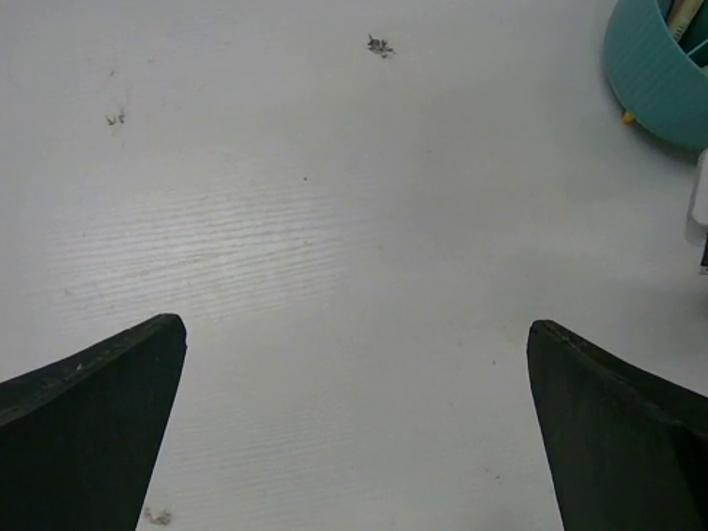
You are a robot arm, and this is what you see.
Tell me how far into the scene the spot at [400, 106] sits, measured from the camera. -> roughly 41.3 centimeters
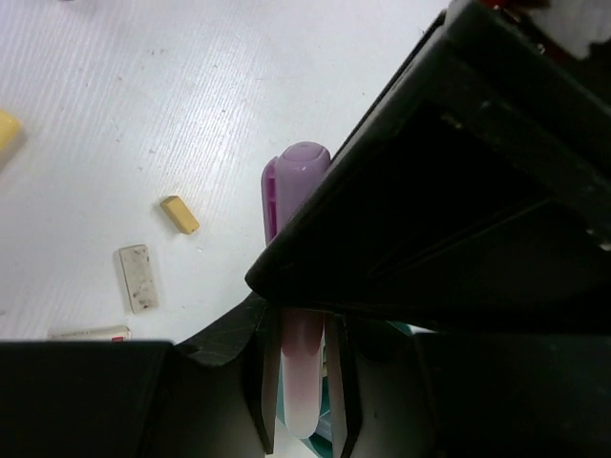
Tell me how far into the scene the spot at [68, 173] sits, measured from the camera. -> roughly 27.7 centimeters
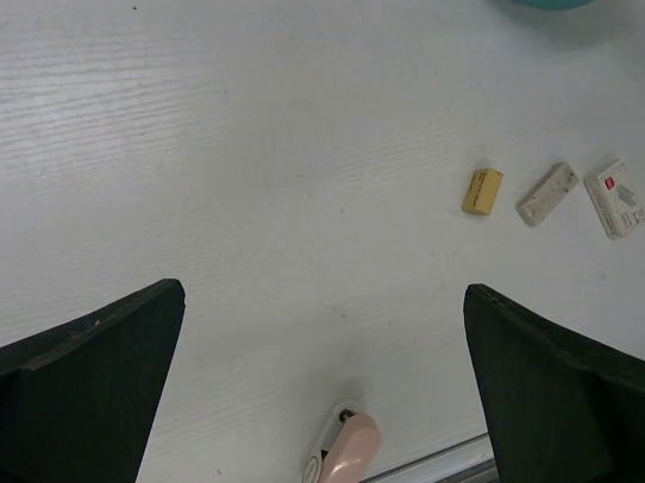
Tell me how far into the scene the spot at [51, 371] sits, measured from the camera. -> roughly 8.4 centimeters
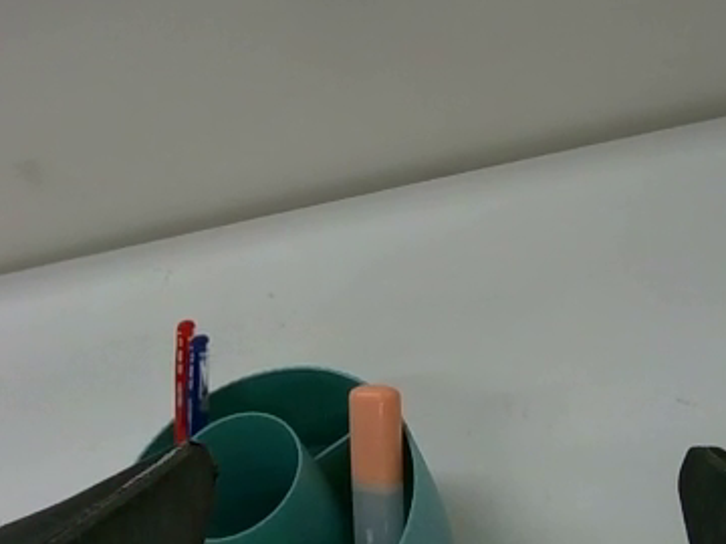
Tell me how far into the scene the spot at [694, 349] sits, measured from the camera. -> roughly 43.7 centimeters
